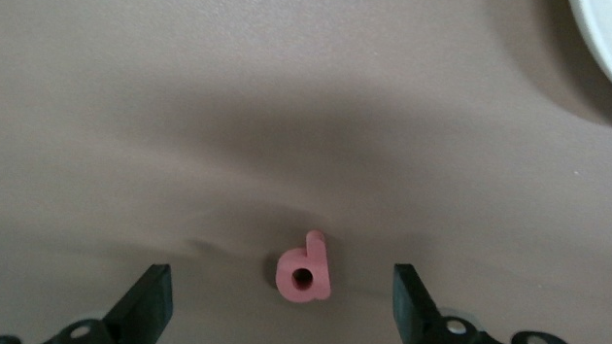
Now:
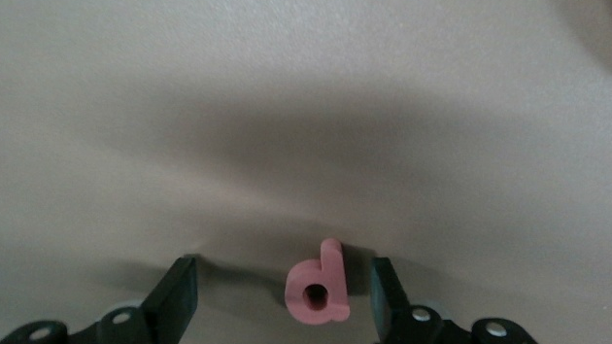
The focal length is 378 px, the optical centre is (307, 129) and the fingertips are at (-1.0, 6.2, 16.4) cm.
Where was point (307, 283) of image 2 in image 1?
[294, 267]
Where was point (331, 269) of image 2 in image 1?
[315, 256]
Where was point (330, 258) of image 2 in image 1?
[315, 246]
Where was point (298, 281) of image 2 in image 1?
[286, 266]
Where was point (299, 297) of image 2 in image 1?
[288, 280]
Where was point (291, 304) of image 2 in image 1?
[281, 285]
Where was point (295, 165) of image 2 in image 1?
[285, 159]
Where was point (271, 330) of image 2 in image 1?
[261, 305]
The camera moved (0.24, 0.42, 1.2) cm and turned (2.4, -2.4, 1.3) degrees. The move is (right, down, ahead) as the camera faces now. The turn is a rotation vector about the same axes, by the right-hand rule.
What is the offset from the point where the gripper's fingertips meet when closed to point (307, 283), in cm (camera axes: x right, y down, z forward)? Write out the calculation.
Same point in image 1: (294, 267)
Lens distortion: small
With the camera's turn undone = (294, 267) rotated by (-2.4, 2.4, -1.3) degrees = (313, 285)
Parallax in x = 313 - 307 = 6 px, too small to triangulate
Depth by eye ≈ 14.7 cm
Right of the camera = (x - centre x) · depth / focal length = (307 - 307) · 14.7 / 378 = 0.0 cm
Down from the camera = (y - centre y) · depth / focal length = (283 - 129) · 14.7 / 378 = 6.0 cm
Offset = (right, down, depth) - fingertips = (0.0, 6.0, 14.7) - (-1.0, 6.2, 16.4) = (1.0, -0.2, -1.7) cm
Between the fingers? yes
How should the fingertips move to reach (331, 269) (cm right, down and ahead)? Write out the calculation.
Same point in image 1: (315, 256)
Lens distortion: small
With the camera's turn undone = (315, 256) rotated by (-2.4, 2.4, -1.3) degrees = (334, 274)
Parallax in y = 274 - 269 = 5 px, too small to triangulate
Depth by eye ≈ 14.6 cm
Right of the camera = (x - centre x) · depth / focal length = (331 - 307) · 14.6 / 378 = 0.9 cm
Down from the camera = (y - centre y) · depth / focal length = (269 - 129) · 14.6 / 378 = 5.4 cm
Offset = (right, down, depth) - fingertips = (0.9, 5.4, 14.6) - (-1.0, 6.2, 16.4) = (1.9, -0.8, -1.8) cm
Between the fingers? maybe
